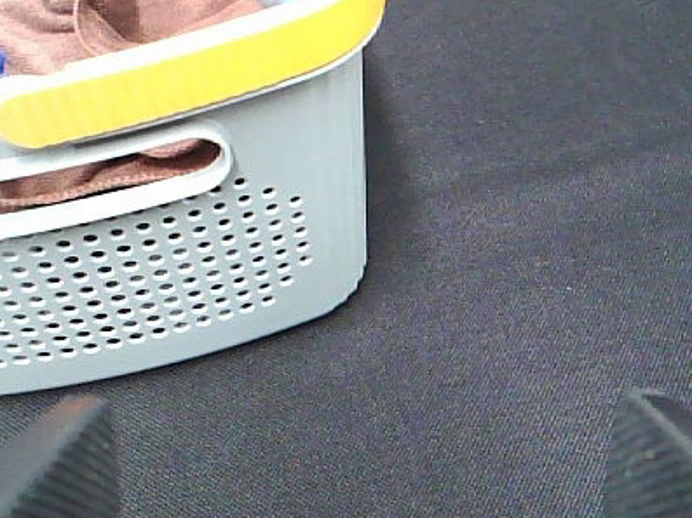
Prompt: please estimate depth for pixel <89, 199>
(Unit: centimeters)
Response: 32.4 centimeters

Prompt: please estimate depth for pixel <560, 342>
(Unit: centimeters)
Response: 42.2 centimeters

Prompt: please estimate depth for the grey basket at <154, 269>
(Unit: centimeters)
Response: 36.4 centimeters

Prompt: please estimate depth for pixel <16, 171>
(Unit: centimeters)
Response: 29.8 centimeters

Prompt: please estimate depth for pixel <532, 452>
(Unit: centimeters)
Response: 38.8 centimeters

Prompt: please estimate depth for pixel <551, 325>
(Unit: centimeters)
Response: 42.9 centimeters

